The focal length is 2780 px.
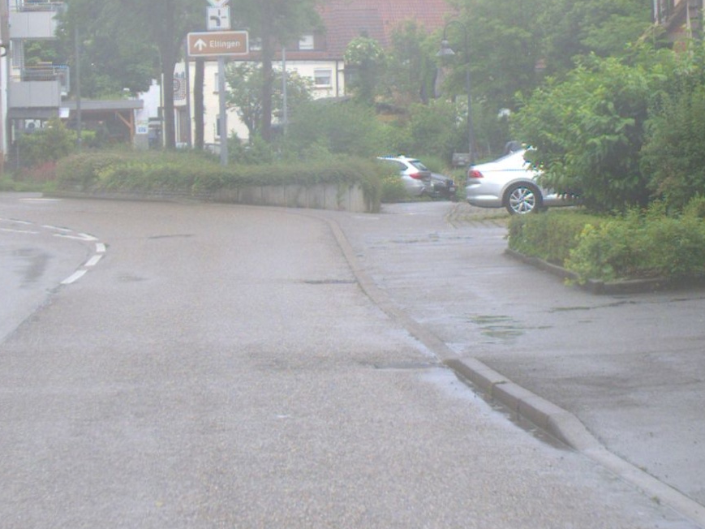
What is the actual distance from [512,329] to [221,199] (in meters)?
36.3

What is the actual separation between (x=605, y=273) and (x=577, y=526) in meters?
14.7

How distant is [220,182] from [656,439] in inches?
1798

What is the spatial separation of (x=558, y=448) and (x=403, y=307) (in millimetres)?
11567

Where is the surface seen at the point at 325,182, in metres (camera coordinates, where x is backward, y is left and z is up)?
(-58.89, 0.56, 1.73)

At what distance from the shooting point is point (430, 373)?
62.4ft

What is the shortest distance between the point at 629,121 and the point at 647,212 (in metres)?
1.25

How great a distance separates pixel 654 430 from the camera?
14.4 meters

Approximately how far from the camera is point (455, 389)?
17.5 metres

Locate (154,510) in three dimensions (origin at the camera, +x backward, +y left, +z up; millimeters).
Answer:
(-11812, 840, -1038)

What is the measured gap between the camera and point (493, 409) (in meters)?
16.3

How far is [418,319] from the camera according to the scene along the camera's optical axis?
78.3 ft

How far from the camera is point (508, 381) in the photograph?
1723 cm

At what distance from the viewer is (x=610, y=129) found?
29.4 m

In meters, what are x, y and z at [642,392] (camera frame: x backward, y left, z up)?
(-16.62, -1.72, -0.75)

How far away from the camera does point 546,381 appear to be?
675 inches

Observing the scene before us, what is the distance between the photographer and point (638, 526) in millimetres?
11298
